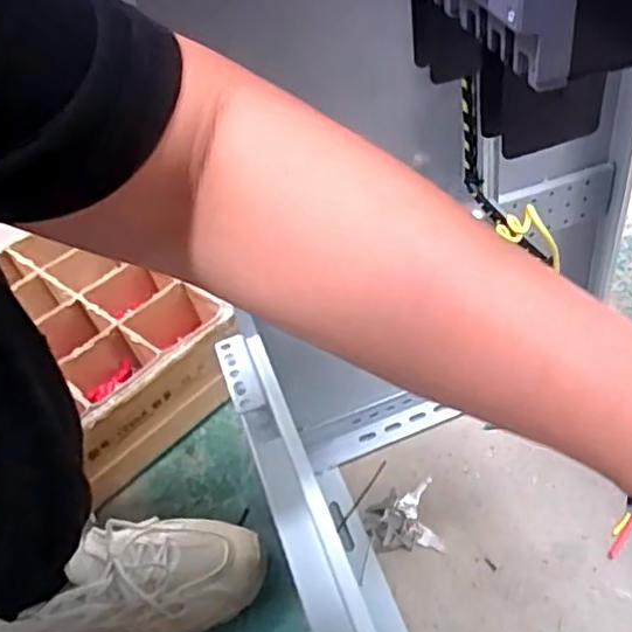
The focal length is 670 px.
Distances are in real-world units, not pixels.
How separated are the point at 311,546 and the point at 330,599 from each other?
3.9 centimetres

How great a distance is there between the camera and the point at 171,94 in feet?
0.848

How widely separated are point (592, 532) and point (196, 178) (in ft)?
1.743

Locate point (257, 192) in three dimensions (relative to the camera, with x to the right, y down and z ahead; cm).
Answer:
(-1.7, -4.3, 24.6)

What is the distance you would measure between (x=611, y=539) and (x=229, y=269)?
1.657 ft

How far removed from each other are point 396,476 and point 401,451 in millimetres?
29

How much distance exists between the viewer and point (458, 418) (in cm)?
72.3

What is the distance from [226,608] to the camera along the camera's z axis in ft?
2.024

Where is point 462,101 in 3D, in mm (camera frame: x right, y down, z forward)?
(107, -154, 471)

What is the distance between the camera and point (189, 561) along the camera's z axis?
2.073 feet

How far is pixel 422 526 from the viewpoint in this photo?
0.655m

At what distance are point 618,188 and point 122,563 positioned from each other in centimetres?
56.4

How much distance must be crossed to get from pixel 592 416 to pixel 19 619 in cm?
52.6

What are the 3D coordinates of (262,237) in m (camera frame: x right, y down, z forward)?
(-0.016, -0.028, 0.252)

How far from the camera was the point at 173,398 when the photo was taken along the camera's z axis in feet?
2.473

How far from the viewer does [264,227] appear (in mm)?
248

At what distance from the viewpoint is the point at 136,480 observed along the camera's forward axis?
0.761m

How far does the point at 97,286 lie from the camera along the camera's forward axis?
2.727 ft
